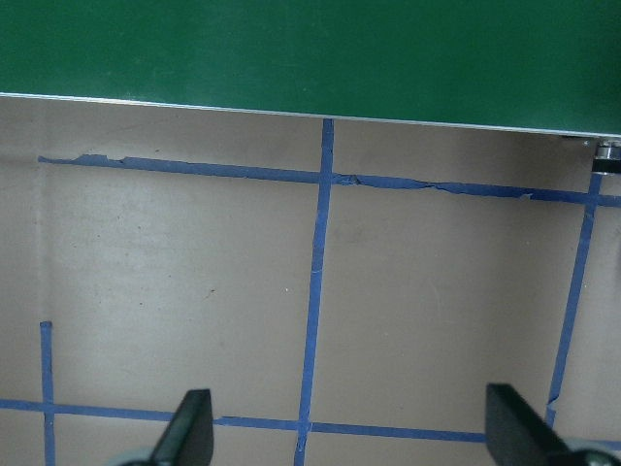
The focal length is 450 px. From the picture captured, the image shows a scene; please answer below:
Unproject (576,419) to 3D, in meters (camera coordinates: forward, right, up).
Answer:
(0.439, 0.259, -0.183)

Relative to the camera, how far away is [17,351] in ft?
1.39

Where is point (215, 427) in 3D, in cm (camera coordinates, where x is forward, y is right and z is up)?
(43.9, -9.4, -19.0)

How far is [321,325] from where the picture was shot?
0.42 meters

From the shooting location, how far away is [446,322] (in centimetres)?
42.1

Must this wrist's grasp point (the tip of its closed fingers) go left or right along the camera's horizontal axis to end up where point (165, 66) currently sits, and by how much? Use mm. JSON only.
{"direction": "left", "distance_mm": 113}

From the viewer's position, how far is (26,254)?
1.338 feet

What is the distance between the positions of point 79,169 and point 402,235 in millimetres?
291

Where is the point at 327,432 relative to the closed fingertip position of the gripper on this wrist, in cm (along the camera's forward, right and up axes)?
(28.1, 0.3, -13.7)

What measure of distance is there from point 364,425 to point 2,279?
0.37 m

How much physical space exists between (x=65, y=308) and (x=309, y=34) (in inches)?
12.77

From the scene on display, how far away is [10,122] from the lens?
38.7 cm

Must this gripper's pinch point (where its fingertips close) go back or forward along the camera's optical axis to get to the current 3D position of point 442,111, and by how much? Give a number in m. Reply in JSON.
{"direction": "forward", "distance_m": 0.153}

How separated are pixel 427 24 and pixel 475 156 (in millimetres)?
131

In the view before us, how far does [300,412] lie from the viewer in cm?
43.7

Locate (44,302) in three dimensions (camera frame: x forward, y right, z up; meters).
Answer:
(0.416, -0.248, -0.064)

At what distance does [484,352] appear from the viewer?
1.399 ft

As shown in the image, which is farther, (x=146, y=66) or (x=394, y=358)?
(x=394, y=358)

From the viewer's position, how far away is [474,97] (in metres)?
0.31

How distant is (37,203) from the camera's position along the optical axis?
399 mm

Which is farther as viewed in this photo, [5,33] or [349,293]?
[349,293]

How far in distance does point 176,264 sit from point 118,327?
0.08 meters

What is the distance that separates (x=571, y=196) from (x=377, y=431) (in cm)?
28.4

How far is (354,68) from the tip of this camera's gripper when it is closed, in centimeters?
22.8

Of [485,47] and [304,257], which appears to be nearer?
[485,47]
